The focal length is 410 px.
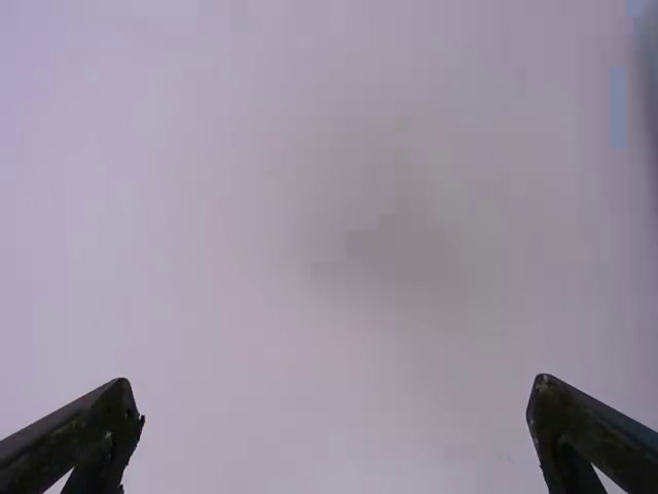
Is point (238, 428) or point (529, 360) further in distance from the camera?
point (238, 428)

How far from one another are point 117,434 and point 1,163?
0.181 m

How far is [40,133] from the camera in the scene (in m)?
0.192

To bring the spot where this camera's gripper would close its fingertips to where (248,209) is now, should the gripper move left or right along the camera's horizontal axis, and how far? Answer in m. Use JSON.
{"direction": "left", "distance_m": 0.038}

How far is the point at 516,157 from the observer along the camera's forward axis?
0.164 meters

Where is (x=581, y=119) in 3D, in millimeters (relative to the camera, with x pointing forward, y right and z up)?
(159, 100, 52)

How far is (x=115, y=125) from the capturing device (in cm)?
18.6

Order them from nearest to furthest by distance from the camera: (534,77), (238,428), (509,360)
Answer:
(534,77) < (509,360) < (238,428)

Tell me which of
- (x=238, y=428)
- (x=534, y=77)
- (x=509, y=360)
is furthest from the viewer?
(x=238, y=428)

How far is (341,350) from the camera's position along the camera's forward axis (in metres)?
0.189

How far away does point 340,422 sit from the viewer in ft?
0.643

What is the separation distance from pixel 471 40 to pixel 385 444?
183mm

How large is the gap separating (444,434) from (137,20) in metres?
0.235

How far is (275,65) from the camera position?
17.2cm

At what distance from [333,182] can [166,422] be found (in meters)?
0.152

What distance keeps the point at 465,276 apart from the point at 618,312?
6.5cm

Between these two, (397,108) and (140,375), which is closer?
(397,108)

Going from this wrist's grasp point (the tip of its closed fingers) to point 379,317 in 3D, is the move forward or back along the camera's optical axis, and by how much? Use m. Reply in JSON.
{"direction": "forward", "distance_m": 0.089}

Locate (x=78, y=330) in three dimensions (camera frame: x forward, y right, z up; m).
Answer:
(0.207, -0.131, -0.041)

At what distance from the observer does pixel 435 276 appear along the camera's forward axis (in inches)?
6.98

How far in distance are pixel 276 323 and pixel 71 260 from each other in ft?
0.358

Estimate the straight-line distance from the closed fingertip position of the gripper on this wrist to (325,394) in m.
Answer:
0.105

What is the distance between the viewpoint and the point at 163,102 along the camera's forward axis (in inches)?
7.13

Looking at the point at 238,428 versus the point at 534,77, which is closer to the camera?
the point at 534,77

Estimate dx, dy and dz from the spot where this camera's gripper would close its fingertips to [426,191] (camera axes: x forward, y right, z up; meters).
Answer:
(0.077, 0.040, 0.060)

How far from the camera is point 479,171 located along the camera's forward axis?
0.167 metres

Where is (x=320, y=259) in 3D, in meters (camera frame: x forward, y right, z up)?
(0.183, -0.005, -0.004)
